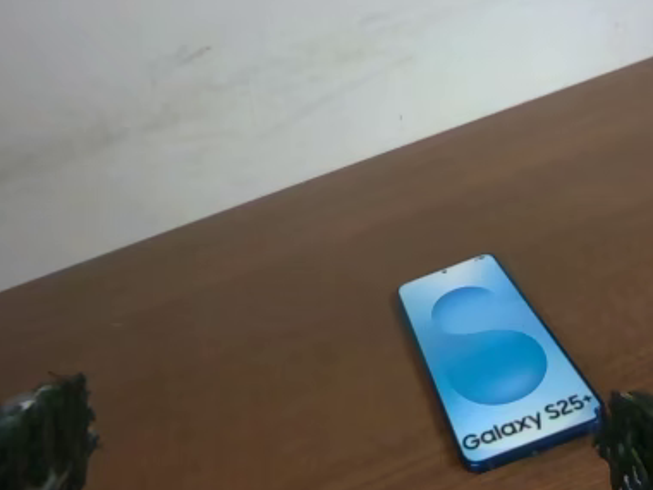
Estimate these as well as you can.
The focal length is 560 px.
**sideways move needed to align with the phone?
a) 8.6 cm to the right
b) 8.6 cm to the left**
a

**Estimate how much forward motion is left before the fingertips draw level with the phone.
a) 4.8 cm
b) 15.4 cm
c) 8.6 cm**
b

